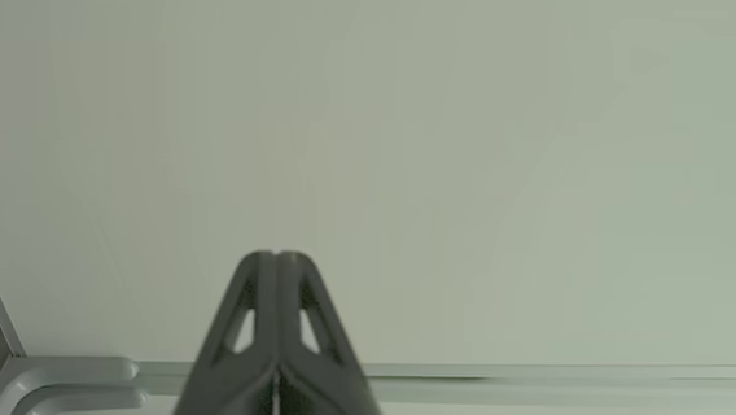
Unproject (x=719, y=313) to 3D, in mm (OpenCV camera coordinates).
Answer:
(411, 126, 814)

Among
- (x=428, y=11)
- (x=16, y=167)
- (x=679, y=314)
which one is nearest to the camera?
(x=428, y=11)

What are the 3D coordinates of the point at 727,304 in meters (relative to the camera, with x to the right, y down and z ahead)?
(0.415, 0.114, 0.805)

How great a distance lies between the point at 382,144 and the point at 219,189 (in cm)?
18.0

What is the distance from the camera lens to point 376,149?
25.81 inches

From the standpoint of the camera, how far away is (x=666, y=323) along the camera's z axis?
0.824 metres

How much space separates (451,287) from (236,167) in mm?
295

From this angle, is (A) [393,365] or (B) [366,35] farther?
(A) [393,365]

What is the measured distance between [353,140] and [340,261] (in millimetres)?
160

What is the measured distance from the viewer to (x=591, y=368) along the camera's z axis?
873mm

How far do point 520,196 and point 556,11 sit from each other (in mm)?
195

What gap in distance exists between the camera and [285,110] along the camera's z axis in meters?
0.624

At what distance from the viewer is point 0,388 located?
2.545 feet

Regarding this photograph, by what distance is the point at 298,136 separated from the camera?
0.641m

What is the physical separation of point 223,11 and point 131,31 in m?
0.089

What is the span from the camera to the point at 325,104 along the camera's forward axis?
62.2 cm

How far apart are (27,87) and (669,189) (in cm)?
65.4

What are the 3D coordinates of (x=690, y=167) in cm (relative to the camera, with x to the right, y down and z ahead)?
(31.4, -3.8, 68.4)

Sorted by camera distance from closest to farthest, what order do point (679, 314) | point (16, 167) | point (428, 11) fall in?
point (428, 11) → point (16, 167) → point (679, 314)

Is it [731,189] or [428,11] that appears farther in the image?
[731,189]

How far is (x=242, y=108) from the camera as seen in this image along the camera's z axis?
0.620 metres

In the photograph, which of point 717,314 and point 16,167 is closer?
point 16,167

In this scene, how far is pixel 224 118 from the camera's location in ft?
2.050
